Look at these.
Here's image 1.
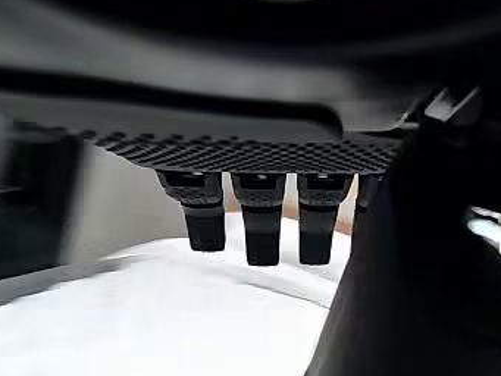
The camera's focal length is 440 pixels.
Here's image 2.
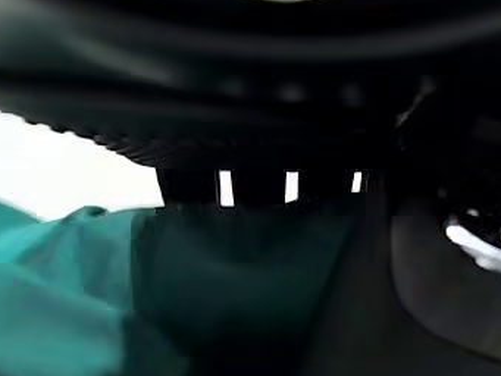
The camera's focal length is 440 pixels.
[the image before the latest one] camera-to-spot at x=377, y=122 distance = 6 cm
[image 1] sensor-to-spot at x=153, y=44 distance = 6 cm
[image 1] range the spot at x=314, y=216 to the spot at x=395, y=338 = 11 cm
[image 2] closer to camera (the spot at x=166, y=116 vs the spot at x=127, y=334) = the spot at x=166, y=116
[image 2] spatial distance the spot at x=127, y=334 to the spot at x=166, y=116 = 7 cm
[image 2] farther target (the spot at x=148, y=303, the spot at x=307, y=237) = the spot at x=148, y=303
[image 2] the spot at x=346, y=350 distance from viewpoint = 6 cm
